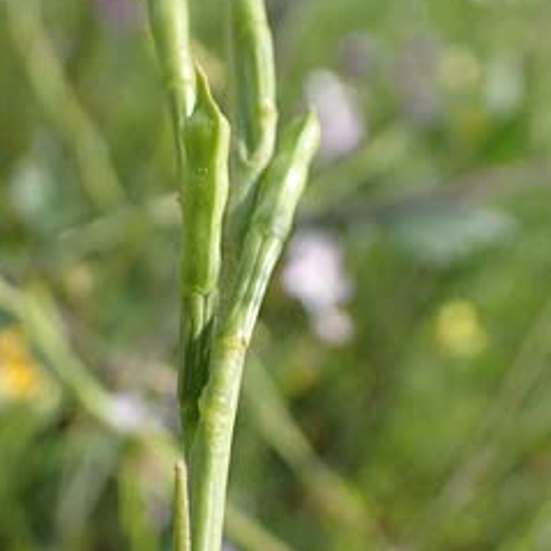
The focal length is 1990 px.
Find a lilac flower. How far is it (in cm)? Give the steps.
Location: (319, 284)
Edge pixels: (303, 231), (340, 344)
Apparent size = √((340 - 303)² + (344 - 231)²) = 119 px
Real size ≈ 2.1 cm
Distance = focal length × real size / apparent size = 1990 × 2.1 / 119 = 35.1 cm
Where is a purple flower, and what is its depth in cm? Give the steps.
Location: (335, 114)
Edge pixels: (321, 70), (346, 153)
Apparent size = √((346 - 321)² + (153 - 70)²) = 87 px
Real size ≈ 1.6 cm
Distance = focal length × real size / apparent size = 1990 × 1.6 / 87 = 36.6 cm
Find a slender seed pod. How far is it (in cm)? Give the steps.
Location: (199, 240)
Edge pixels: (190, 439), (204, 74)
Apparent size = √((204 - 190)² + (439 - 74)²) = 365 px
Real size ≈ 3.2 cm
Distance = focal length × real size / apparent size = 1990 × 3.2 / 365 = 17.4 cm
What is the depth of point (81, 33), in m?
0.442
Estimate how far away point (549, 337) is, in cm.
38.0
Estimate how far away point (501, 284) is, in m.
0.437
